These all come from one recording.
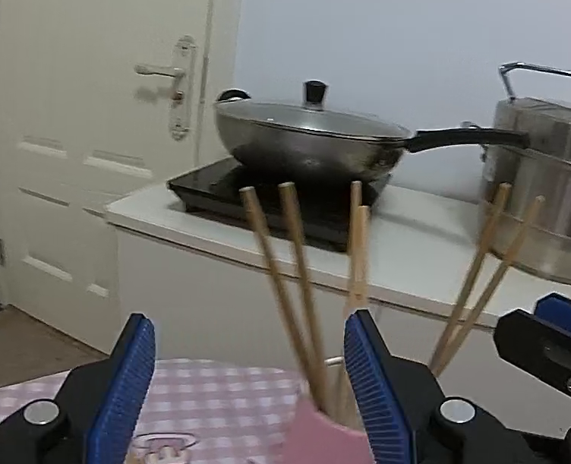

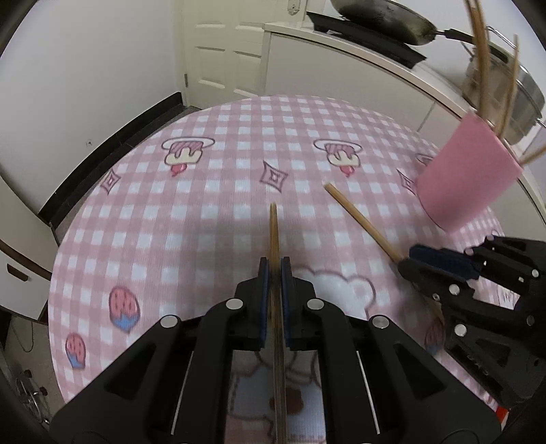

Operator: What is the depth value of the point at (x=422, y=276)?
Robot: The depth at the point at (x=422, y=276) is 108 millimetres.
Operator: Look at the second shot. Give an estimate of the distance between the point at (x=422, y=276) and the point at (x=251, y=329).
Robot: The Euclidean distance from the point at (x=422, y=276) to the point at (x=251, y=329) measures 112 millimetres.
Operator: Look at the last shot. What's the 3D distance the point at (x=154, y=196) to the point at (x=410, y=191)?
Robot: The vector from the point at (x=154, y=196) to the point at (x=410, y=191) has a length of 238 millimetres.
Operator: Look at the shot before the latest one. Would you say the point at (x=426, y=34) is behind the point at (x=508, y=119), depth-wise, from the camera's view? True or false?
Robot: true
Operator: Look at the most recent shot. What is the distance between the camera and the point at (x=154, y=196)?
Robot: The depth at the point at (x=154, y=196) is 149 millimetres.
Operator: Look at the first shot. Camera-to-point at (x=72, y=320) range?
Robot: In camera coordinates, the point at (x=72, y=320) has a depth of 1482 millimetres.
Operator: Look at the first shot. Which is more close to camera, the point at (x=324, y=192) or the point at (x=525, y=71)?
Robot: When the point at (x=324, y=192) and the point at (x=525, y=71) are compared by distance to the camera, the closer is the point at (x=324, y=192).
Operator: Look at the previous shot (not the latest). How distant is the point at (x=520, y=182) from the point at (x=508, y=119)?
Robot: The distance of the point at (x=508, y=119) from the point at (x=520, y=182) is about 94 millimetres.
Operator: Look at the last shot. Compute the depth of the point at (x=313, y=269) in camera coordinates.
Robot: The camera is separated from the point at (x=313, y=269) by 134 millimetres.
